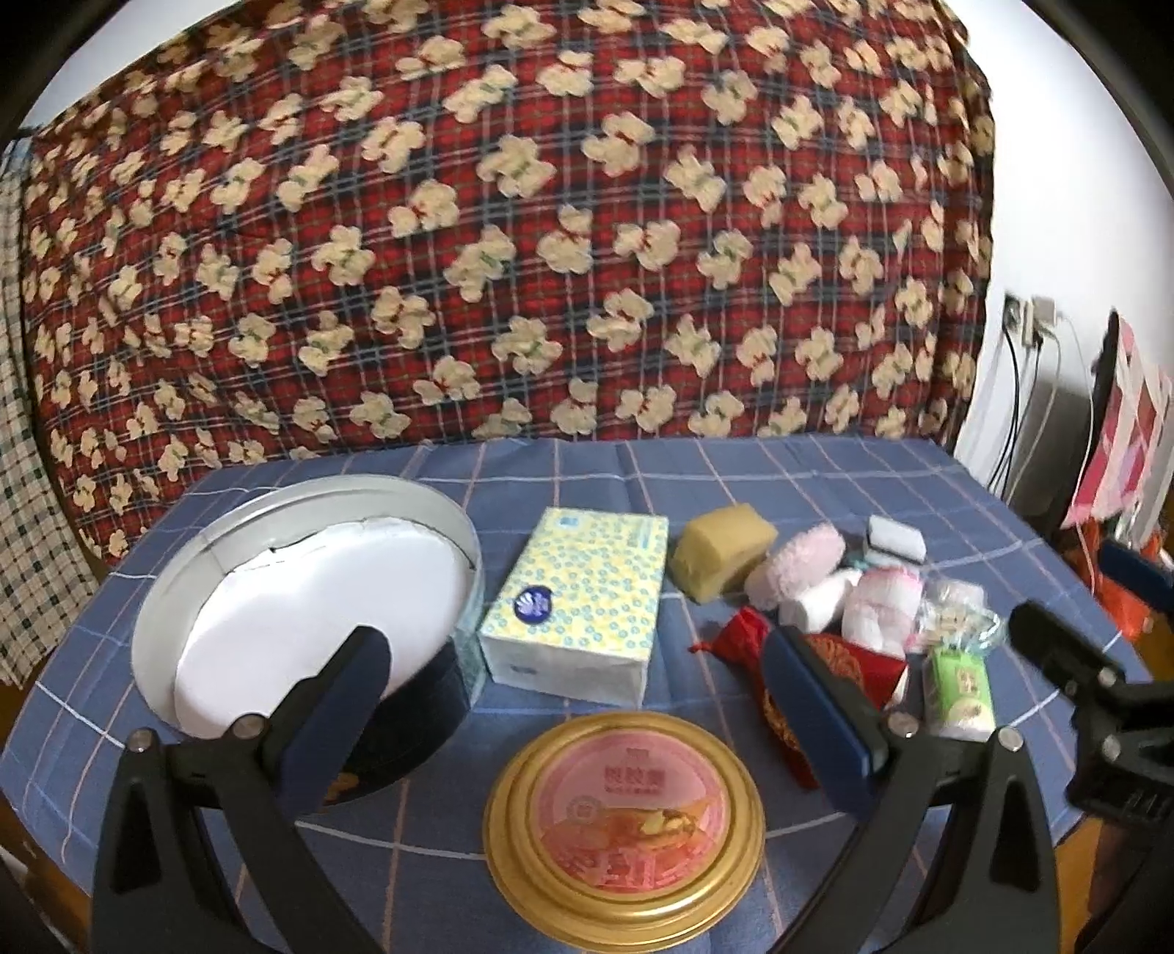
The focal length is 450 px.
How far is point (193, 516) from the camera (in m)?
0.417
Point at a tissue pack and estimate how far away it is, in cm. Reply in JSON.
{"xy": [580, 602], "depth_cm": 24.5}
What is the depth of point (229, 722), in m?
0.201
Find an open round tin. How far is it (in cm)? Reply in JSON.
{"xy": [307, 596], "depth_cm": 31.0}
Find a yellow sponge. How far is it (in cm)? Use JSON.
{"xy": [721, 558], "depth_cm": 28.2}
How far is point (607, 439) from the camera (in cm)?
57.5
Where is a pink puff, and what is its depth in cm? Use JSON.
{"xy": [795, 566], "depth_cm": 26.3}
